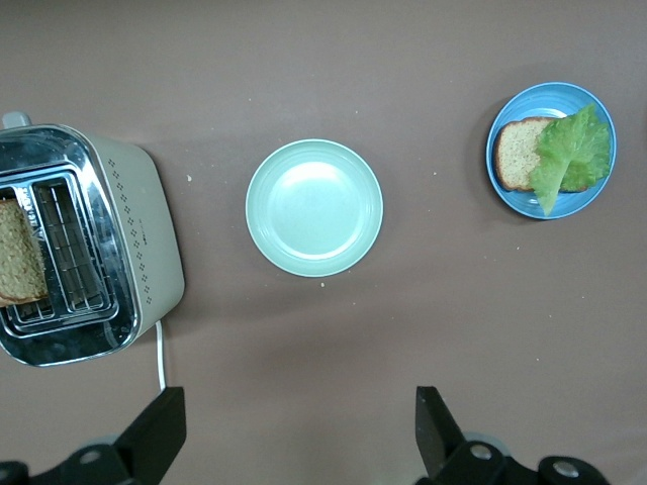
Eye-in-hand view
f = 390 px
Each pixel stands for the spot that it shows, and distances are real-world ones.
Query: How far off is the spot at pixel [586, 199] from the spot at pixel [205, 221]?
Result: 23 inches
Query: Distance of the spot at pixel [99, 53] from the lens?
Result: 21 inches
Query: Tell me how far into the scene the spot at pixel [259, 359] sits, measured from the camera.
Result: 24 inches
